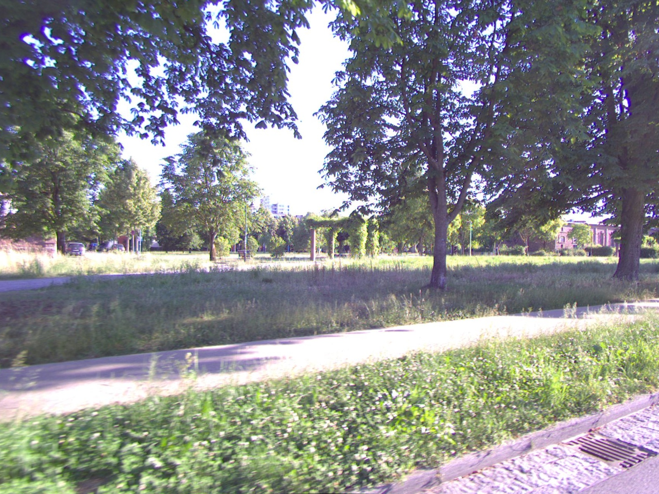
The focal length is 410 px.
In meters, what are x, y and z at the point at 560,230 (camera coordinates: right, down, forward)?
(45.06, -3.14, 78.63)

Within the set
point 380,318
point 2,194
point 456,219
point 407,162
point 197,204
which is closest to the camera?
point 380,318

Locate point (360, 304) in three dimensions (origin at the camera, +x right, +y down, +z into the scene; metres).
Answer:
(0.61, 1.09, 8.02)

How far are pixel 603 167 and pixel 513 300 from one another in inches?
227

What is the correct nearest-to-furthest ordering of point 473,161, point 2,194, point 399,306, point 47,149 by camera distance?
point 399,306 < point 473,161 < point 2,194 < point 47,149

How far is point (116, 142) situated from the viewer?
10.9 meters

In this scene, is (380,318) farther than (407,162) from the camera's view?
No

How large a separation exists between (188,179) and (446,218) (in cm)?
2279

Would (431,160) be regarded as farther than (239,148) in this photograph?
Yes

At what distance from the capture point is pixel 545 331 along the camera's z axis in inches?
230

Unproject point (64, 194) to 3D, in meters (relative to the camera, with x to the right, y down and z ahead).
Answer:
(-16.07, -3.03, 24.78)

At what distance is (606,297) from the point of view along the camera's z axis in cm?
1093

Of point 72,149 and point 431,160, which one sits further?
point 72,149

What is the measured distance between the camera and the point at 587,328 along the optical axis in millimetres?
5701

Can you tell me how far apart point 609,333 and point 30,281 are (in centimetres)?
1265

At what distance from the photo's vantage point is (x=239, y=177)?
30.9m

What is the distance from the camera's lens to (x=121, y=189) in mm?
43640

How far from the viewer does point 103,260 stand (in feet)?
51.2

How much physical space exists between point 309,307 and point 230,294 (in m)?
1.99

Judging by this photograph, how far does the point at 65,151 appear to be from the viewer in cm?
2534

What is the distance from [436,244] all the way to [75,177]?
23.6 metres

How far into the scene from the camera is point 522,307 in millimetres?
8795

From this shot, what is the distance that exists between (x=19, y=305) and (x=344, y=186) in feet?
29.4
